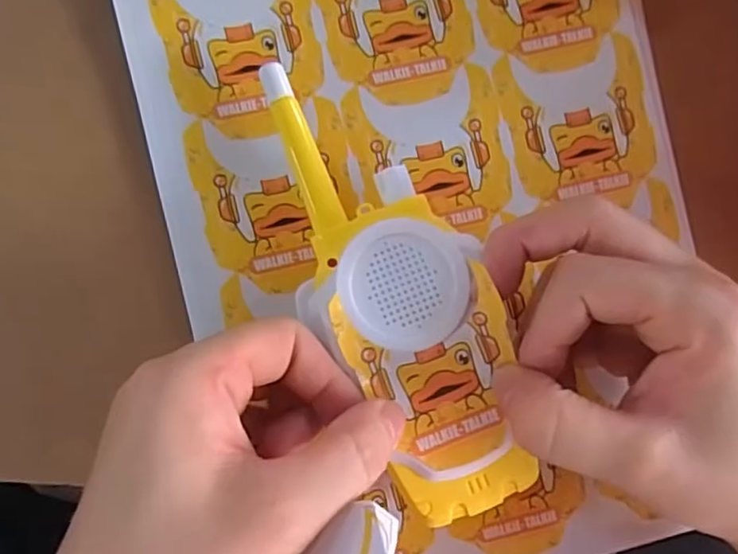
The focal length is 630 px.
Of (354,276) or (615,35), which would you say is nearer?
(354,276)

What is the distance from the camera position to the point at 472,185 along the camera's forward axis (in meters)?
0.25

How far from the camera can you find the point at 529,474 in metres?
0.22

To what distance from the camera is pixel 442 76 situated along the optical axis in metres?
0.25

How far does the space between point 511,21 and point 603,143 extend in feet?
0.20

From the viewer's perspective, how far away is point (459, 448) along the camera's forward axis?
21.0 centimetres

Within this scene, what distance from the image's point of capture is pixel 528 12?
0.825 feet

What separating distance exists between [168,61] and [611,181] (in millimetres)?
178

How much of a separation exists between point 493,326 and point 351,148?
0.09m

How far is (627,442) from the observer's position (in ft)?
0.58

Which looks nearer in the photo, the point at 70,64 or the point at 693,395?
the point at 693,395

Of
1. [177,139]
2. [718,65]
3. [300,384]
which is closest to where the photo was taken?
[300,384]

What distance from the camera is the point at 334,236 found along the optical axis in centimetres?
22.2

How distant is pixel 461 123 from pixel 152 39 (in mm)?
121

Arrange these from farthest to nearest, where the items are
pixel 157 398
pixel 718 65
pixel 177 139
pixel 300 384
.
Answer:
pixel 718 65 → pixel 177 139 → pixel 300 384 → pixel 157 398

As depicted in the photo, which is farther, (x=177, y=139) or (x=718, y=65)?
(x=718, y=65)

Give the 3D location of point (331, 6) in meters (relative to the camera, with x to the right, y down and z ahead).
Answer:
(-0.015, -0.105, 0.245)

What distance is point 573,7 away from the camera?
0.828 ft

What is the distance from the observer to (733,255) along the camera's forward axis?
25.9 cm

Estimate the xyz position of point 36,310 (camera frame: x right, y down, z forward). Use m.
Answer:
(-0.126, 0.013, 0.239)

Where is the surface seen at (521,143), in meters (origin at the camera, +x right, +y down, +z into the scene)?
(0.060, -0.052, 0.247)

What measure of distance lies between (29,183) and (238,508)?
155 mm

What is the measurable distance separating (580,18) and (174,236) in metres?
0.18
